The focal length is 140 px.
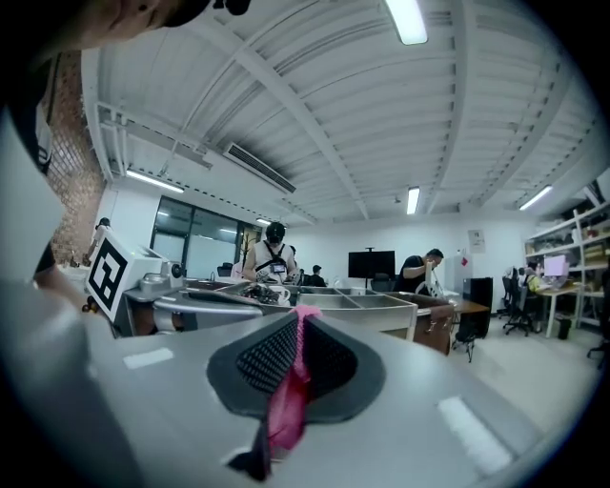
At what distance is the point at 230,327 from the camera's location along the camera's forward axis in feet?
0.230

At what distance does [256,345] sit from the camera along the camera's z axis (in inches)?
2.42

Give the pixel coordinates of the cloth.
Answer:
(285, 405)

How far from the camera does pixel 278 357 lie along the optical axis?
0.076 m

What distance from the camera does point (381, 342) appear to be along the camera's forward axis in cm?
6.2

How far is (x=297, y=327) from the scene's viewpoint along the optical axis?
0.100 meters

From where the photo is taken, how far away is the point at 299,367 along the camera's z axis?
9.2cm

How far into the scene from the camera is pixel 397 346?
56 millimetres

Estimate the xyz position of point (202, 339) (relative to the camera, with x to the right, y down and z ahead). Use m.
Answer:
(-0.050, 0.053, 0.054)

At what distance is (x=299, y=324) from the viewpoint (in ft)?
0.330
